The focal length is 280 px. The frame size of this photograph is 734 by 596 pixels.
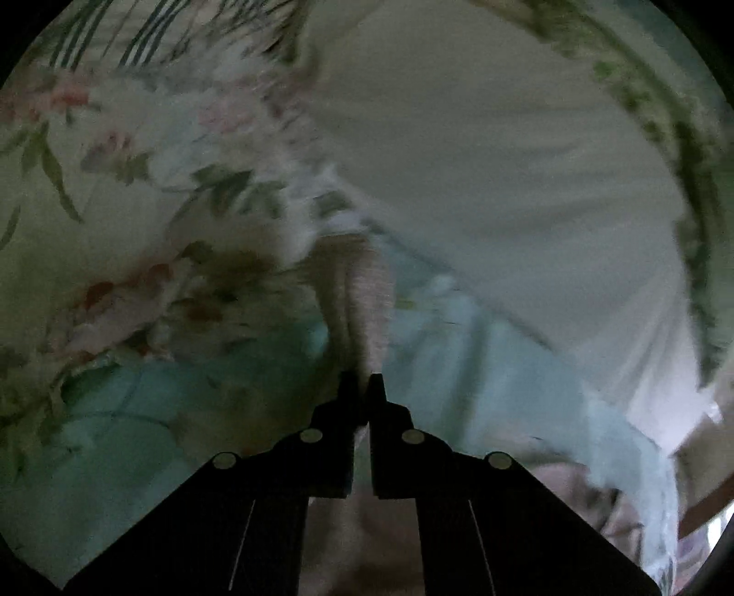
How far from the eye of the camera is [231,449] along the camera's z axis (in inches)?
5.82

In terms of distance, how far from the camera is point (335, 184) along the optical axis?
0.306 meters

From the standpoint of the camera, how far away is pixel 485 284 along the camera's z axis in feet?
1.118

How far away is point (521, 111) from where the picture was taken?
0.210 m

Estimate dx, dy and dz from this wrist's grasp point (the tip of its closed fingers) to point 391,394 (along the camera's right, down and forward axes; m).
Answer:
(0.024, 0.034, 0.089)

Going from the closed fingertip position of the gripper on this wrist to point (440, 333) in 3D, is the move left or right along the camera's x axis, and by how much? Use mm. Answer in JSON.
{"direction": "right", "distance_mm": 79}

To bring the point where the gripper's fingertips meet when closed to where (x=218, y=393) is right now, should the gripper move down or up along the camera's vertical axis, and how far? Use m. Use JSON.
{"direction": "down", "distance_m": 0.021}

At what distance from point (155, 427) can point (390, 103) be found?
0.364 metres

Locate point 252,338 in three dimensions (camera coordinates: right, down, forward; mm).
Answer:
(-81, 22, 197)

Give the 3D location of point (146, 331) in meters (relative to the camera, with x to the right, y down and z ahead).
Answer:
(-0.150, 0.016, 0.155)

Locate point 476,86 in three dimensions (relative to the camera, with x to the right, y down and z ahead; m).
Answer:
(0.121, -0.234, 0.212)

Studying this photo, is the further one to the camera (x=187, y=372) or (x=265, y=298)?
(x=265, y=298)

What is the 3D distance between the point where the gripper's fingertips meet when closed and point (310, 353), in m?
0.087

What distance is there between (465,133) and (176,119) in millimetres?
273

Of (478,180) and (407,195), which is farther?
(407,195)

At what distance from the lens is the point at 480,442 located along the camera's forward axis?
8.79 inches

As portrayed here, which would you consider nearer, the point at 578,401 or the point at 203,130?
the point at 203,130

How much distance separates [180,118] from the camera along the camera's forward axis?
0.135 meters

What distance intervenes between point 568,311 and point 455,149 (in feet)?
0.865

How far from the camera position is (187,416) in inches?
5.72

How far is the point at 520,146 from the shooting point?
233 millimetres

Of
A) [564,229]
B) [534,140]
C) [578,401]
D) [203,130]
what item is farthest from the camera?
[578,401]

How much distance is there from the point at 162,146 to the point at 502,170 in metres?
0.314

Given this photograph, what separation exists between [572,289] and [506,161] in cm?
19.0

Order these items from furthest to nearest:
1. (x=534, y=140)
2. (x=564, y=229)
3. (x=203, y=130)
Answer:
(x=564, y=229), (x=534, y=140), (x=203, y=130)

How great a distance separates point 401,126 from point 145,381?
13.30 inches

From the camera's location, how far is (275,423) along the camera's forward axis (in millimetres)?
169
